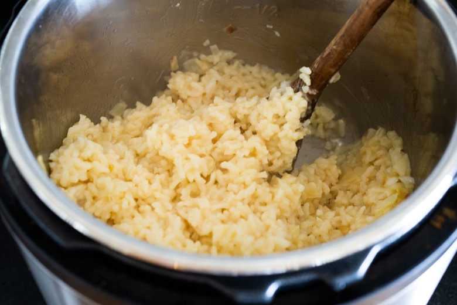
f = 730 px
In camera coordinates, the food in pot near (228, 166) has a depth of 40.4 cm.
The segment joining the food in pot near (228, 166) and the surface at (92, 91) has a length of 10.2 cm.
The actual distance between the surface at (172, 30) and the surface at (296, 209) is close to 14.2 cm.
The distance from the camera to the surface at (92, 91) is 44.4 cm.
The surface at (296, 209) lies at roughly 40.2 cm from the camera.
